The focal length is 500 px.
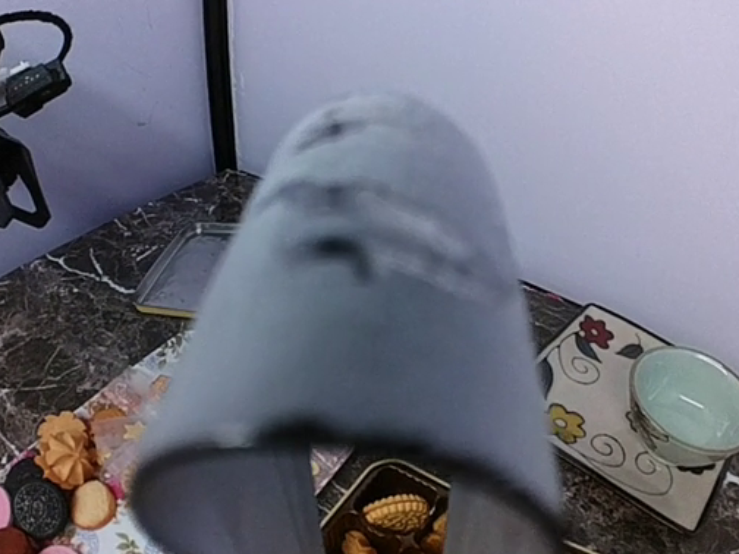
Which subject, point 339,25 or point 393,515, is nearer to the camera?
point 393,515

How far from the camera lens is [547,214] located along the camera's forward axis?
554mm

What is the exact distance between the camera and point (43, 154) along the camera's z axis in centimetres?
59.4

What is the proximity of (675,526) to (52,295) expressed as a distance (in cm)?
67.7

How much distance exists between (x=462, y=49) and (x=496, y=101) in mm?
73

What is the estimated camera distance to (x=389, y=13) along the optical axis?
56.6 centimetres

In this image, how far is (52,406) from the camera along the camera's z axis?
0.391 meters

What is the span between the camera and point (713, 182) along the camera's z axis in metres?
0.418

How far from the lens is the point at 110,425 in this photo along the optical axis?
14.36 inches

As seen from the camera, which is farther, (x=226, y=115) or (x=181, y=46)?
(x=226, y=115)

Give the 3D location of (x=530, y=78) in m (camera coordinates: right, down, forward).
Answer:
(0.173, -0.217, 0.498)

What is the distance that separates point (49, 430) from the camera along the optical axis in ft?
1.100

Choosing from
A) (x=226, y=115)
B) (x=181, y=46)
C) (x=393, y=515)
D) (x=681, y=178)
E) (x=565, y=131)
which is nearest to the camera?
(x=393, y=515)

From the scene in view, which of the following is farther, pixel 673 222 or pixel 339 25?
pixel 339 25

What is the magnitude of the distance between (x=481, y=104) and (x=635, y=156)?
0.605 ft

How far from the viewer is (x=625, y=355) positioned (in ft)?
1.516

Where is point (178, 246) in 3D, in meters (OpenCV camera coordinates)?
(-0.246, -0.040, 0.615)

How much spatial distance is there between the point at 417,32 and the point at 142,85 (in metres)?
0.429

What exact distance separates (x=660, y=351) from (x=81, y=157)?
76.6 cm

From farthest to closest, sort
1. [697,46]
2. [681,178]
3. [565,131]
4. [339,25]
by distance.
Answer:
[339,25]
[565,131]
[681,178]
[697,46]

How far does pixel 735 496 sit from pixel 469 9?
0.559 meters

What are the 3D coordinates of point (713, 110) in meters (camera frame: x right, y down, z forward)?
(0.331, -0.165, 0.390)

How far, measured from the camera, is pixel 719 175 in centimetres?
41.1
